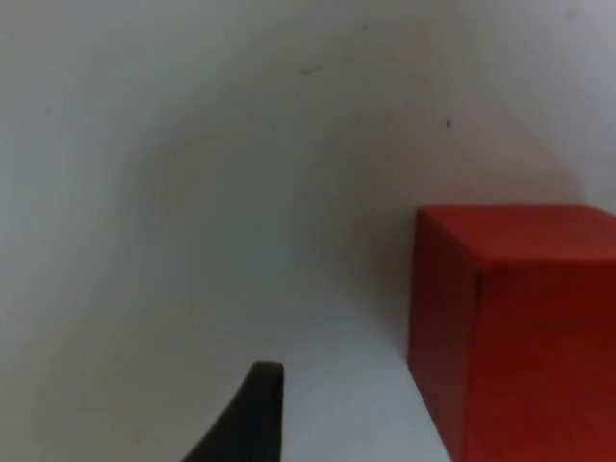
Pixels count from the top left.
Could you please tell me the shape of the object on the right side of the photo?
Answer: It is a block shaped like a cube or box, with flat faces and straight edges.
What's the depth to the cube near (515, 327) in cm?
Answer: about 12.0 cm
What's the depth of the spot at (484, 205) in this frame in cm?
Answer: about 16.6 cm
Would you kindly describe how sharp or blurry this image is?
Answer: The image is rather soft and slightly blurry, with little fine detail.
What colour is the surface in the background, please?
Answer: Greyish white
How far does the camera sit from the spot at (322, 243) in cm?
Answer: about 16.7 cm
